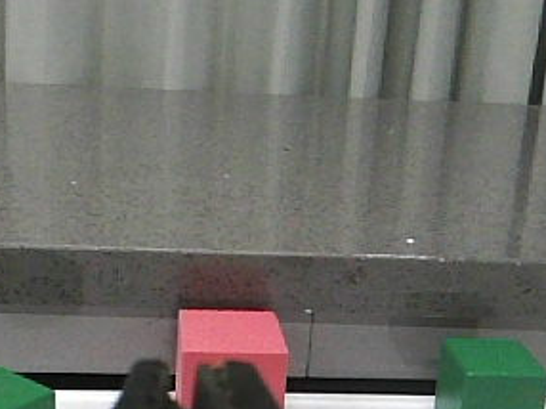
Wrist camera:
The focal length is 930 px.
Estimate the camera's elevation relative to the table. approximately 0.276 m
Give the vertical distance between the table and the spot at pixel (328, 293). approximately 0.068 m
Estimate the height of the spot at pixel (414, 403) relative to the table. approximately 0.000 m
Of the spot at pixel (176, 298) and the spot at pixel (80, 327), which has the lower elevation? the spot at pixel (80, 327)
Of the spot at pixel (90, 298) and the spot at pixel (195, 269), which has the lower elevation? the spot at pixel (90, 298)
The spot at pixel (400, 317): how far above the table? approximately 0.053 m
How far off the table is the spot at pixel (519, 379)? approximately 0.045 m
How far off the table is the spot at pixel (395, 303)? approximately 0.063 m
